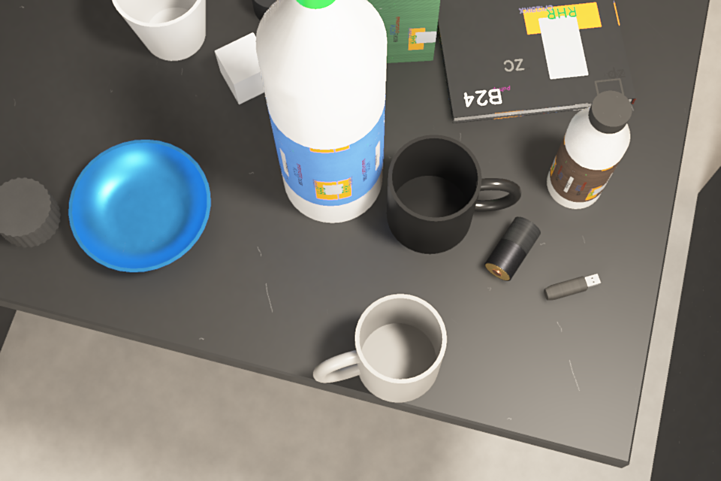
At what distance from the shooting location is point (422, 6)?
33.15 inches

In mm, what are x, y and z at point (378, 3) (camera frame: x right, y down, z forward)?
(15, -197, 834)

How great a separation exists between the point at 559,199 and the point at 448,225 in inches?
5.03

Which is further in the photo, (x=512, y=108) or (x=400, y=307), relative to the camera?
(x=512, y=108)

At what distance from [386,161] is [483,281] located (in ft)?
0.45

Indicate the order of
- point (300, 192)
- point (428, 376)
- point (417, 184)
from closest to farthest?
point (428, 376) < point (300, 192) < point (417, 184)

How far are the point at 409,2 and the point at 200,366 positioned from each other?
0.89m

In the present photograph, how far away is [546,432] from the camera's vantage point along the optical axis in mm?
817

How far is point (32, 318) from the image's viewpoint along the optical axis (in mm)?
1602

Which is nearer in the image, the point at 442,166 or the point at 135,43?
the point at 442,166

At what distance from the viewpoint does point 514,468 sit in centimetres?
151.8

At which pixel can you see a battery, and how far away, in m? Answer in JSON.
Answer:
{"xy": [512, 248], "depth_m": 0.842}

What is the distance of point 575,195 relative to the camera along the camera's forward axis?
854 millimetres

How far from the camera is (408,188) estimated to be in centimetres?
88.5

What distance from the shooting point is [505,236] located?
0.85m

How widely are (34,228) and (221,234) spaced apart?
0.514 feet

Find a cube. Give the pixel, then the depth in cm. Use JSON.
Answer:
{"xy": [241, 68], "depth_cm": 88.7}

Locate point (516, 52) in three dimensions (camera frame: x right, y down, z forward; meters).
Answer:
(0.143, -0.172, 0.919)

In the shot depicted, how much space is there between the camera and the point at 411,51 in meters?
0.91
